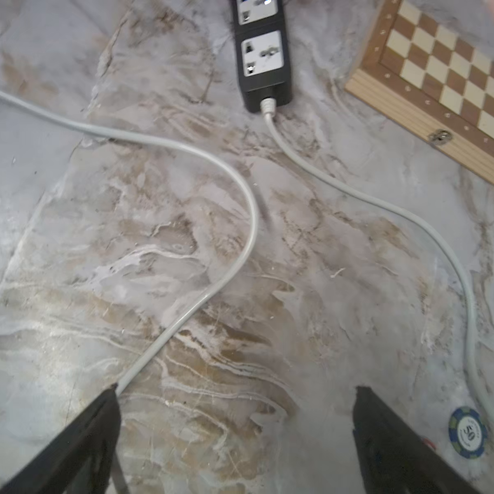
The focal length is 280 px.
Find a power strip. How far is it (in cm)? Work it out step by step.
Pixel: (266, 83)
Opposite edges: (236, 57), (288, 52)
Size in pixels = √((288 − 236)² + (57 − 52)²) = 52 px
Physical size ≈ 4.8 cm
Distance = focal length × physical size / size in pixels = 280 × 4.8 / 52 = 25.8 cm
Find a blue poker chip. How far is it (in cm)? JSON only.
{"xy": [467, 427], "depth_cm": 25.6}
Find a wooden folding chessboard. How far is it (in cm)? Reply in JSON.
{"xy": [420, 76], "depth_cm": 29.6}
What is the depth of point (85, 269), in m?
0.22
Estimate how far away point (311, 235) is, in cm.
26.5
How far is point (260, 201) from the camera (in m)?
0.26
